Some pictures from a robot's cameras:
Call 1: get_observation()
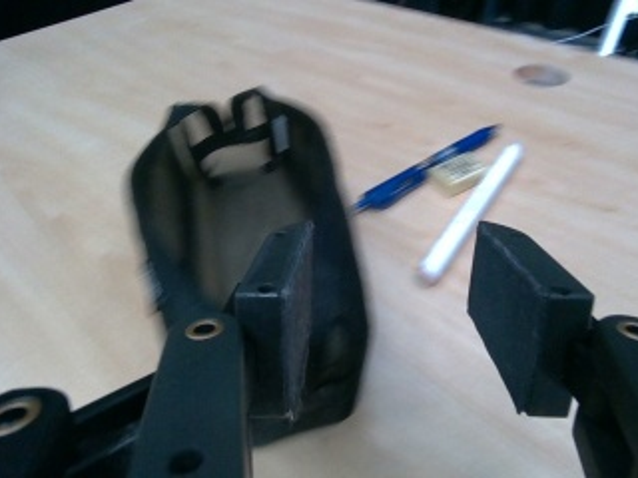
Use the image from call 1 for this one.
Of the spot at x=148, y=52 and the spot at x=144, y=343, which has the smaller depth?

the spot at x=144, y=343

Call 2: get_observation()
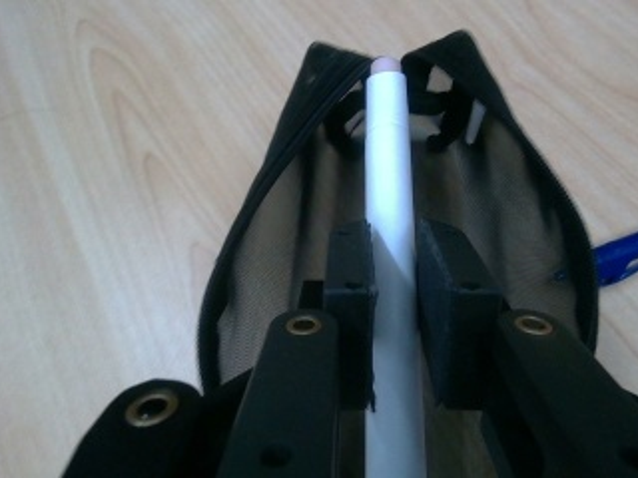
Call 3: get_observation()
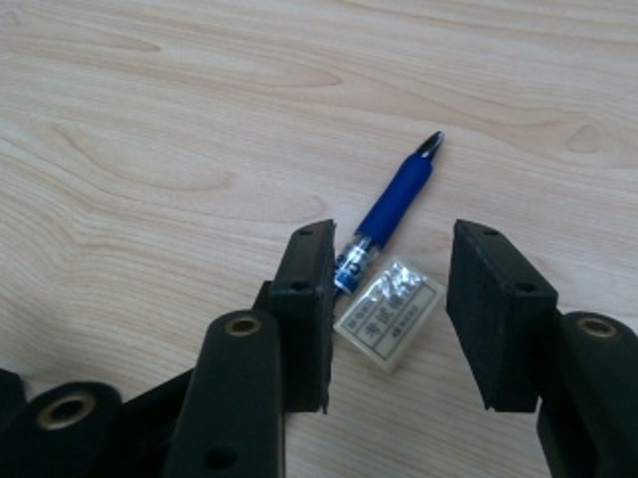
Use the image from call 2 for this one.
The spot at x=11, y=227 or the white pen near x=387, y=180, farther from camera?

the spot at x=11, y=227

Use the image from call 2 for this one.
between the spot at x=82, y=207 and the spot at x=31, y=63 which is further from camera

the spot at x=31, y=63

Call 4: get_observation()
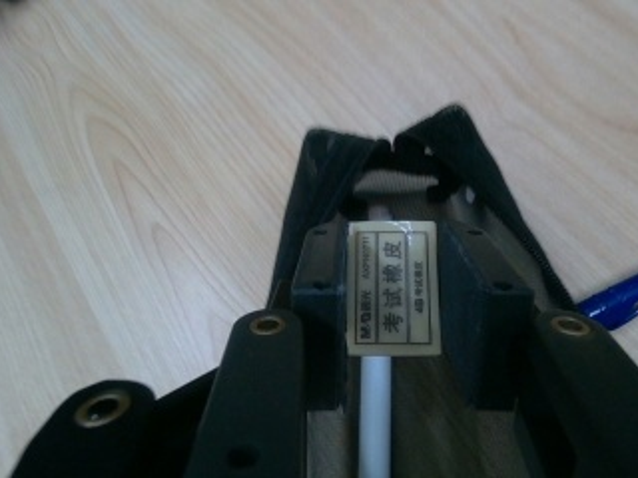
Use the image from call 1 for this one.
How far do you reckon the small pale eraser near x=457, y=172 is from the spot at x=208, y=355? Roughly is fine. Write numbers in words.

twenty-five centimetres

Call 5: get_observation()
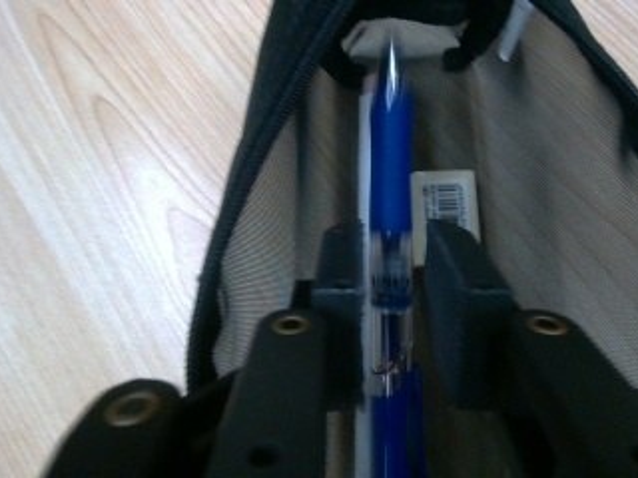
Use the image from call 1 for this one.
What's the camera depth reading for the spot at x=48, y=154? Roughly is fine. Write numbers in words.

thirty-six centimetres

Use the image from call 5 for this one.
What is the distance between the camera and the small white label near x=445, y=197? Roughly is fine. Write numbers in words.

fourteen centimetres

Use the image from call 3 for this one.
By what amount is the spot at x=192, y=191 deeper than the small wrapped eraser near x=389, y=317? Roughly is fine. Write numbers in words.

five centimetres

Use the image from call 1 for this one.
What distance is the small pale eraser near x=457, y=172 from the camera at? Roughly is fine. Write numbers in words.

twenty-nine centimetres

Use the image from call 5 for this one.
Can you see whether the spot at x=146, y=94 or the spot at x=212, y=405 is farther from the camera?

the spot at x=146, y=94

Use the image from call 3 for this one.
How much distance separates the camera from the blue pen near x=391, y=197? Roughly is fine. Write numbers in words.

sixteen centimetres

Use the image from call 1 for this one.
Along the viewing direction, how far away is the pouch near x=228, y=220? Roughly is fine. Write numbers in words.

twenty-eight centimetres

